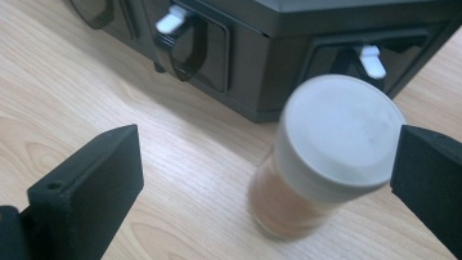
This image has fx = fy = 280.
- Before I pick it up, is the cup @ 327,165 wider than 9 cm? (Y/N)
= N
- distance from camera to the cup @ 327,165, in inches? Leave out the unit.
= 4.3
